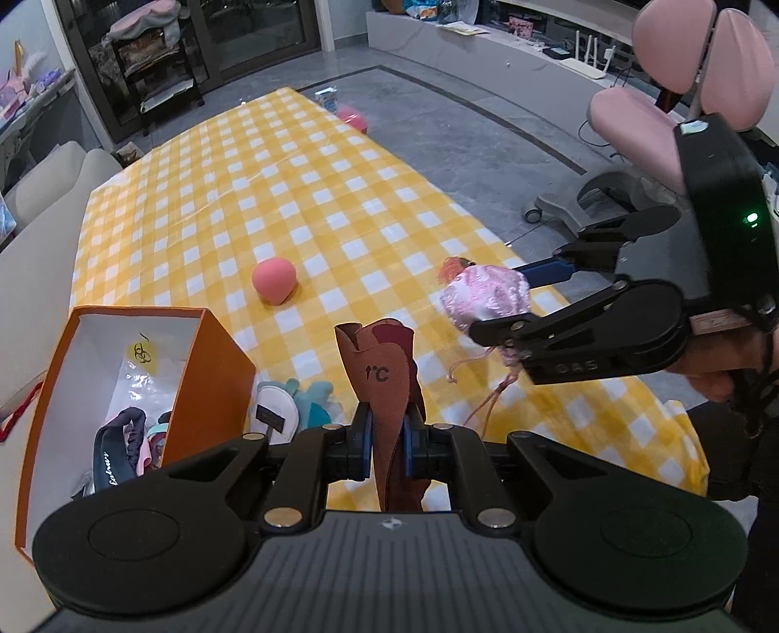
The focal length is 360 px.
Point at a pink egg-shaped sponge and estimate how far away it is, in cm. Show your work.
Location: (273, 280)
Edge pixels: (265, 259), (286, 301)
Size in pixels = sqrt((286 - 265)^2 + (301 - 259)^2) = 47 px
Actual size ≈ 5.5 cm
Depth = focal length * actual size / size in pixels = 360 * 5.5 / 47 = 42.1 cm
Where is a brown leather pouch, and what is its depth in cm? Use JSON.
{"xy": [382, 375], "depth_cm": 14.5}
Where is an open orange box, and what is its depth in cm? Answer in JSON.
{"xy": [194, 389], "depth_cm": 26.1}
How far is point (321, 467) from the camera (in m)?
0.08
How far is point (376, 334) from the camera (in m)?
0.15
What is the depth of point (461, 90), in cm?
155.3
